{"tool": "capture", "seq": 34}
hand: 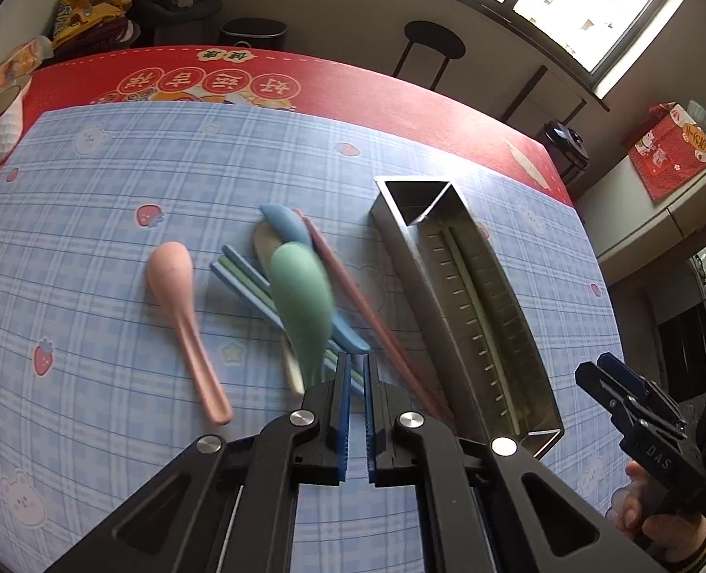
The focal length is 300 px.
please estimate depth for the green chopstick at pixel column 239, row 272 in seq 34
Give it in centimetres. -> 20.7 cm
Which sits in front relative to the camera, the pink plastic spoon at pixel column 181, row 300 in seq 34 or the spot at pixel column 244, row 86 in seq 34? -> the pink plastic spoon at pixel column 181, row 300 in seq 34
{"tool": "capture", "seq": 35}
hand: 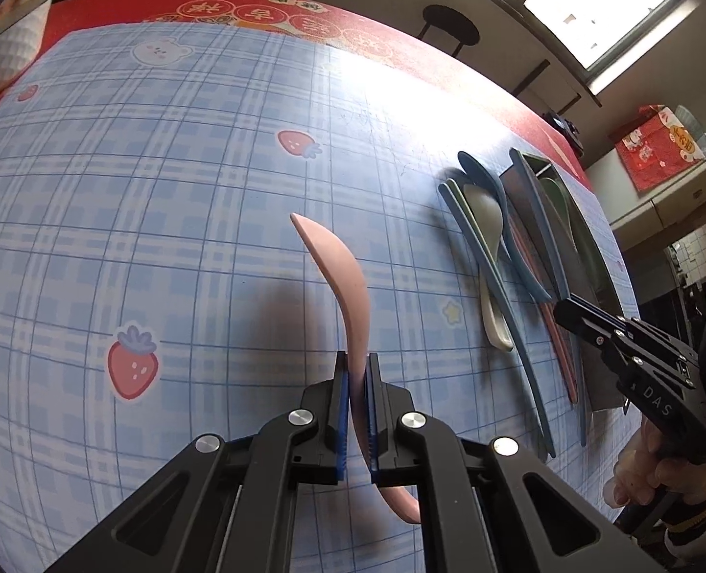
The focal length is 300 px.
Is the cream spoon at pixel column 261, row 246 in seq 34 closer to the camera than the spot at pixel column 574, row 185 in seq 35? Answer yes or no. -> yes
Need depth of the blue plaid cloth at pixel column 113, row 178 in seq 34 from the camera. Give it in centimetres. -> 21.6 cm
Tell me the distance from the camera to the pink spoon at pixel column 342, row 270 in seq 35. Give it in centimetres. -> 11.3 cm
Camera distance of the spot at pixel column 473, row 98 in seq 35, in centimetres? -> 35.5 cm
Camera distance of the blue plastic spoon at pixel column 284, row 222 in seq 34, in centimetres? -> 22.5 cm
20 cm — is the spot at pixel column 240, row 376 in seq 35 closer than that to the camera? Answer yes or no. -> yes
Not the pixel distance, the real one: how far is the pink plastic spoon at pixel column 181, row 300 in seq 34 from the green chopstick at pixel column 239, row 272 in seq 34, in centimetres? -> 4.7 cm
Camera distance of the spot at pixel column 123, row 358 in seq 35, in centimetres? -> 9.7 cm
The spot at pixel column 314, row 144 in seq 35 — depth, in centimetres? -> 18.3 cm
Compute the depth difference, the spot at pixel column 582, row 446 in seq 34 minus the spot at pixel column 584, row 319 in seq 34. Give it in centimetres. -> -9.0 cm
